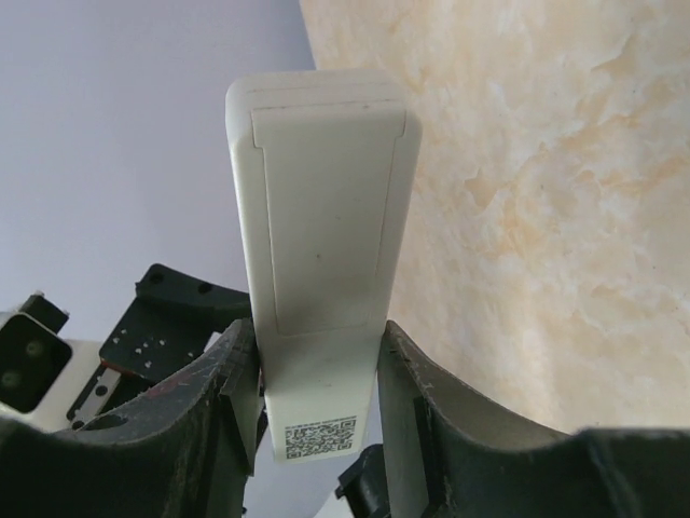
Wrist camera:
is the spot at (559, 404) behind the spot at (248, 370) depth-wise yes
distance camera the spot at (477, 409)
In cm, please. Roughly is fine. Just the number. 8
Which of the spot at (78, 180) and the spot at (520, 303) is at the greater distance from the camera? spot at (78, 180)
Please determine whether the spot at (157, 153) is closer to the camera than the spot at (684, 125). no
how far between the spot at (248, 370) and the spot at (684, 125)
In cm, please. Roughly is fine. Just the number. 22
